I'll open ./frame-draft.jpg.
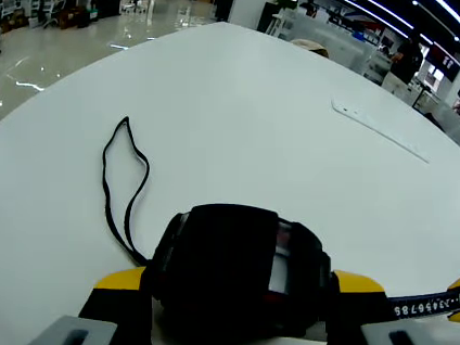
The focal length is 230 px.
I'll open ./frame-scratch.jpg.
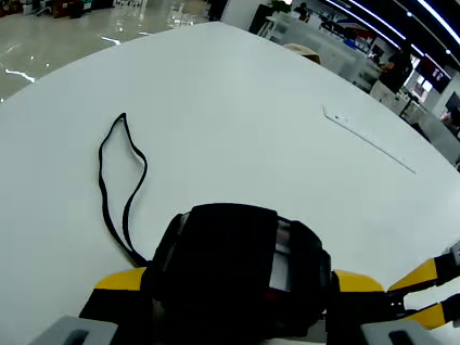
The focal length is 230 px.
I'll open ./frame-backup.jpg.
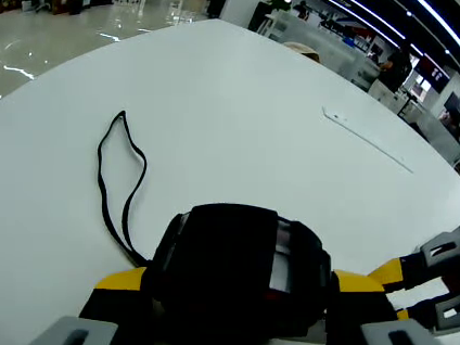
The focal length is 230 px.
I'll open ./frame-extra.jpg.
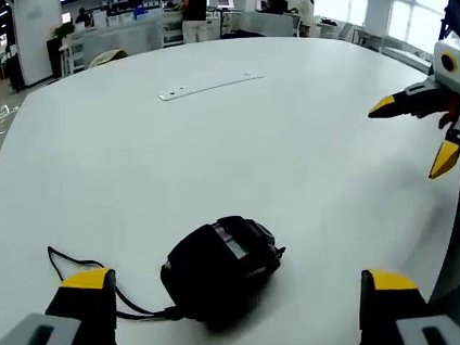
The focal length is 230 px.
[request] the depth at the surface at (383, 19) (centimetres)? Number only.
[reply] 358.1
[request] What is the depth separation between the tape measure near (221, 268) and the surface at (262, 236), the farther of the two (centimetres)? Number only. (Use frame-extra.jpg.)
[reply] 2.2
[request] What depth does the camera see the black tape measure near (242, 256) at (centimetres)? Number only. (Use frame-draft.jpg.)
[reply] 7.6
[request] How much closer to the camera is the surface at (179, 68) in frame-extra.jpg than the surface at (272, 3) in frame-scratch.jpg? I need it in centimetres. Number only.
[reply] 215.0
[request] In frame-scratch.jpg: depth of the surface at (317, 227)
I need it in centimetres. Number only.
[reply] 21.4
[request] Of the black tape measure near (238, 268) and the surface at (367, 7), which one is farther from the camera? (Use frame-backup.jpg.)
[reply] surface at (367, 7)
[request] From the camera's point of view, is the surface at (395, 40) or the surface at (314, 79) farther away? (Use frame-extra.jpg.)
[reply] surface at (395, 40)
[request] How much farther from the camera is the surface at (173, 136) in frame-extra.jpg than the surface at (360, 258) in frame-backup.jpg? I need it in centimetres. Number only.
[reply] 17.2
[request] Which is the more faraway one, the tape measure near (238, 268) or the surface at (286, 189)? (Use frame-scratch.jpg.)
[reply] surface at (286, 189)
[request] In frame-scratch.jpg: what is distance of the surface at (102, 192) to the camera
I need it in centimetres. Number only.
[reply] 16.1
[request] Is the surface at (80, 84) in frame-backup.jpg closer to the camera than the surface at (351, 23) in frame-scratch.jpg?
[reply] yes
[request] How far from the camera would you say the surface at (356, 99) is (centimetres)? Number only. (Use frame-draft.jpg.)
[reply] 52.8
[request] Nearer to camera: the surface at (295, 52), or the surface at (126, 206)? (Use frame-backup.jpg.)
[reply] surface at (126, 206)
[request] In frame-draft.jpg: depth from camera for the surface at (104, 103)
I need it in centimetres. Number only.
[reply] 25.1
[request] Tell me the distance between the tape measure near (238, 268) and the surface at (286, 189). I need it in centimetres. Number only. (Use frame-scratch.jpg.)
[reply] 17.2
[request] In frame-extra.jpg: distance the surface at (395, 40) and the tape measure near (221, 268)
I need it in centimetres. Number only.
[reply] 598.6
